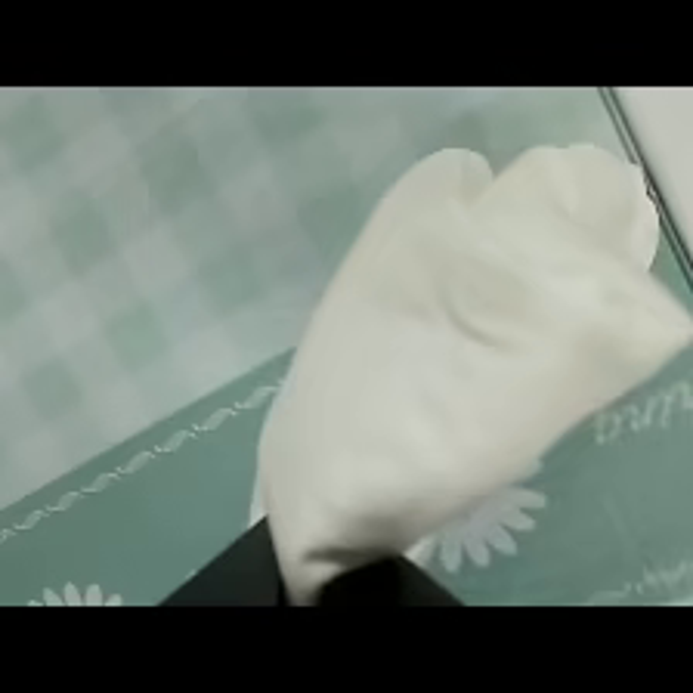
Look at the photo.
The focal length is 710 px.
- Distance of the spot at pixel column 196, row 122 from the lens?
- About 18.6 in.
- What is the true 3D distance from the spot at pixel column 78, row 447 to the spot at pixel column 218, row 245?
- About 7.6 in.
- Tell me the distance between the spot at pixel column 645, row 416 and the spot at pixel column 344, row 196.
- About 9.1 in.
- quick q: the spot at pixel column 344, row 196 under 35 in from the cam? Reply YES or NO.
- YES.
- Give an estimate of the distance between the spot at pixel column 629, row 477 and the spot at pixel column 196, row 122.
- About 14.3 in.
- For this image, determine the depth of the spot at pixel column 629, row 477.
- About 17.6 in.
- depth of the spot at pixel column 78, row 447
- About 21.5 in.
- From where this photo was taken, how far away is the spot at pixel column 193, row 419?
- About 20.4 in.
